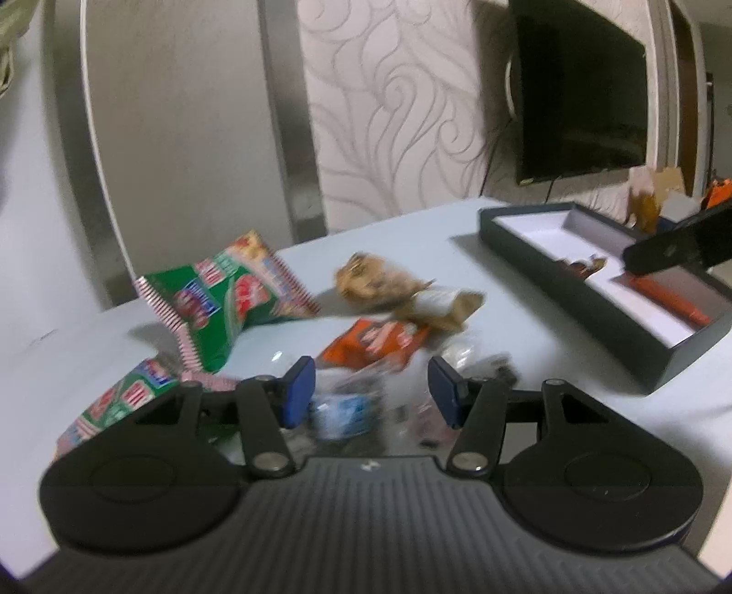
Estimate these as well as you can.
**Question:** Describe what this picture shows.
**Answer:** A robot gripper's dark fingers are in front of a white table scattered with crumpled, colourful wrappers and packets, with a dark-sided tray to the right and a wall-mounted screen behind.

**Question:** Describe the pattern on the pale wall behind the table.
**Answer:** Swirling, curving lines

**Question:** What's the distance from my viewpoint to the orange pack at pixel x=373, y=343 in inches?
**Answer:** Close to 9.3 in.

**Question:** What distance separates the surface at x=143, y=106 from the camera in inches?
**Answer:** Close to 14.0 in.

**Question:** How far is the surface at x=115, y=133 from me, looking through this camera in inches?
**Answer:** Depth: 13.8 in.

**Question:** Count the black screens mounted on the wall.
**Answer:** One

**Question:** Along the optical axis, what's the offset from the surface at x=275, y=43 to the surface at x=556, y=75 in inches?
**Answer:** Just about 9.0 in.

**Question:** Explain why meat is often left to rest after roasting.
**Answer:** Resting lets the juices settle back through the meat so that fewer run out when it is cut.

